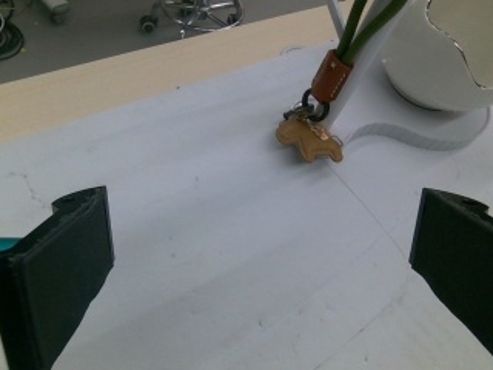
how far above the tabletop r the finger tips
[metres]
0.120
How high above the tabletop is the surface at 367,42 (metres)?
0.100
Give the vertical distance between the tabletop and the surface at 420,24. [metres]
0.086
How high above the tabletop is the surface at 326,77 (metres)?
0.069
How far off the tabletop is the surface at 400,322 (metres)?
0.000
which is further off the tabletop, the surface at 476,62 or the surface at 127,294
surface at 476,62
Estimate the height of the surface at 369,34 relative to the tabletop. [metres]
0.107
